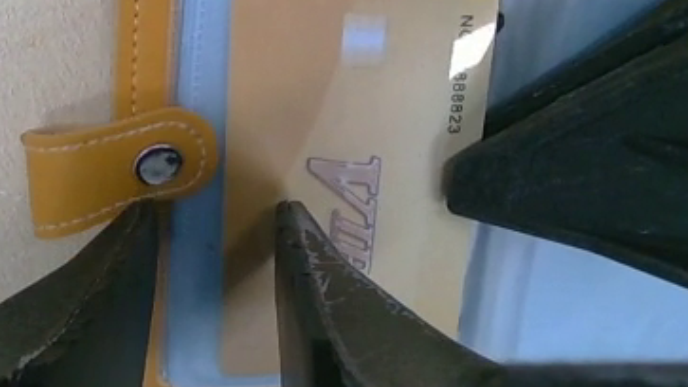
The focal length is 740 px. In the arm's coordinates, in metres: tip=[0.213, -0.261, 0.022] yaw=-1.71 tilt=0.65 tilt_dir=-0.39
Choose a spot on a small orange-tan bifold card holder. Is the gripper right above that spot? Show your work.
Small orange-tan bifold card holder: pixel (315, 71)
Going straight down, the gripper lands at: (213, 214)
Offset right in the image ≈ 0.020 m
Offset up in the image ≈ 0.030 m
Image right, in the arm's axes = (cos(yaw), sin(yaw)) = (cos(-1.71), sin(-1.71)) = (-0.139, -0.990)
Image up, in the arm's axes = (-sin(yaw), cos(yaw)) = (0.990, -0.139)
Move = offset right × image right + offset up × image up = 0.020 × (-0.139, -0.990) + 0.030 × (0.990, -0.139) = (0.027, -0.024) m
Goal = tip + move = (0.213, -0.261) + (0.027, -0.024) = (0.240, -0.285) m
Length of the move = √(0.027² + (-0.024)²) = 0.036 m
Lined up (within 0.02 m)? 0.036 ≥ 0.02, so no
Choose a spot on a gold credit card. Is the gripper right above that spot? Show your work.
Gold credit card: pixel (357, 80)
Going straight down, the gripper lands at: (213, 214)
Offset right in the image ≈ 0.028 m
Offset up in the image ≈ 0.028 m
Image right, in the arm's axes = (cos(yaw), sin(yaw)) = (cos(-1.71), sin(-1.71)) = (-0.139, -0.990)
Image up, in the arm's axes = (-sin(yaw), cos(yaw)) = (0.990, -0.139)
Move = offset right × image right + offset up × image up = 0.028 × (-0.139, -0.990) + 0.028 × (0.990, -0.139) = (0.024, -0.032) m
Goal = tip + move = (0.213, -0.261) + (0.024, -0.032) = (0.237, -0.293) m
Length of the move = √(0.024² + (-0.032)²) = 0.040 m
Lined up (within 0.02 m)? 0.040 ≥ 0.02, so no
